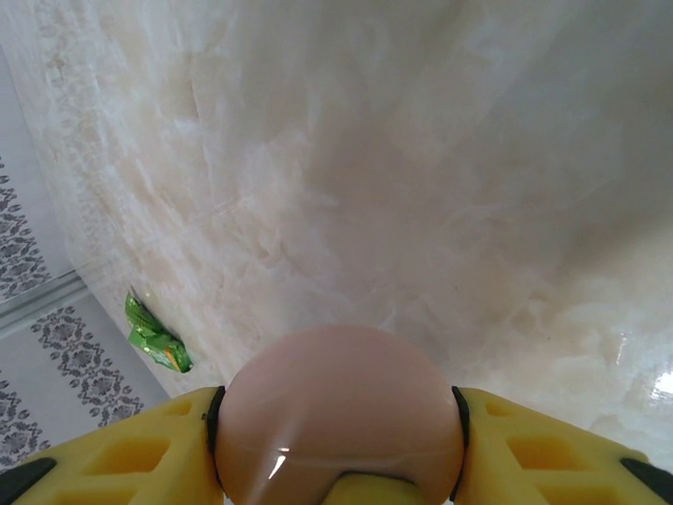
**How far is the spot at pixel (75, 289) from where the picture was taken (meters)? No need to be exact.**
Estimated at 0.74 meters.

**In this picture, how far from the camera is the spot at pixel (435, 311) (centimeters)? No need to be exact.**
About 15 centimeters.

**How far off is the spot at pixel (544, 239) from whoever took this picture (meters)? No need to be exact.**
Estimated at 0.11 meters.

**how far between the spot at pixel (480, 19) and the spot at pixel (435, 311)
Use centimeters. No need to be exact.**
Looks like 10 centimeters.

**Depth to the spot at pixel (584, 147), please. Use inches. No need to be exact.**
Depth: 4 inches.

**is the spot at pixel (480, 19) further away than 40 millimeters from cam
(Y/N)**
Y

